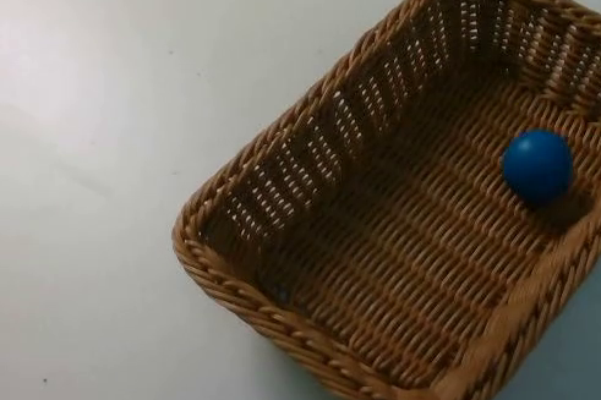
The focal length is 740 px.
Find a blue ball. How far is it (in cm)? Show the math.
Position in the image: (536, 162)
Opposite edges: (521, 134), (554, 198)
Span in the image = sqrt((554 - 521)^2 + (198 - 134)^2) = 72 px
Actual span: about 4.4 cm
Depth = focal length * actual span / span in the image = 740 * 4.4 / 72 = 45.2 cm
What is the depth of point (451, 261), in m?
0.460
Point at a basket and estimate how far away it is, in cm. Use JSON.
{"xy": [365, 235], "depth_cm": 46.9}
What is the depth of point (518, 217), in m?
0.476
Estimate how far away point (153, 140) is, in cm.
50.6
